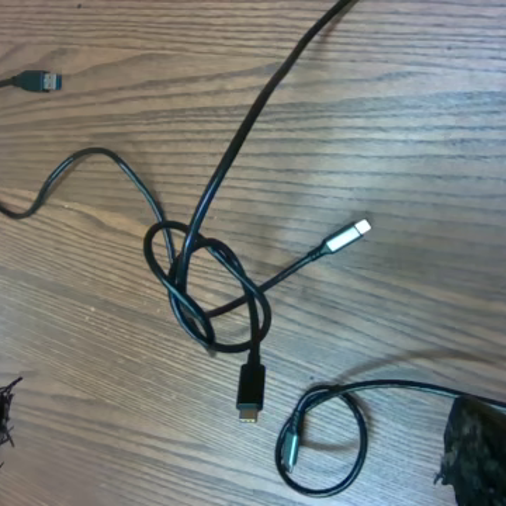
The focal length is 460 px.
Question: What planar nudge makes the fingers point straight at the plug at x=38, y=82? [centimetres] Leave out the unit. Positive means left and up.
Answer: (15.2, 4.3)

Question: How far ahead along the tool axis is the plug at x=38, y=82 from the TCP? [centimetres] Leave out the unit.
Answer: 31.2

